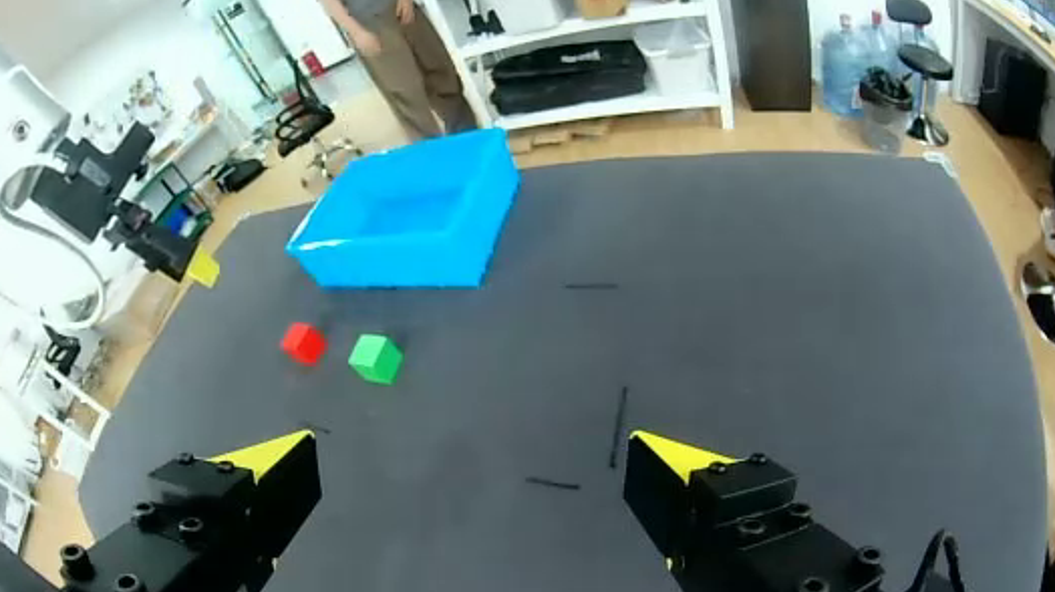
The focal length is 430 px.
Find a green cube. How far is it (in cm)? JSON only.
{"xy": [377, 357], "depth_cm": 34.5}
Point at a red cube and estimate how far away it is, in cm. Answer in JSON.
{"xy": [300, 345], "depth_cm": 40.0}
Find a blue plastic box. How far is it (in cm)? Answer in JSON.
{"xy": [413, 216], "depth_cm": 51.3}
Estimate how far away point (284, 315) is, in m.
0.49
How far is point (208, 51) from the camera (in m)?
3.11
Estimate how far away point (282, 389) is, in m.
0.41
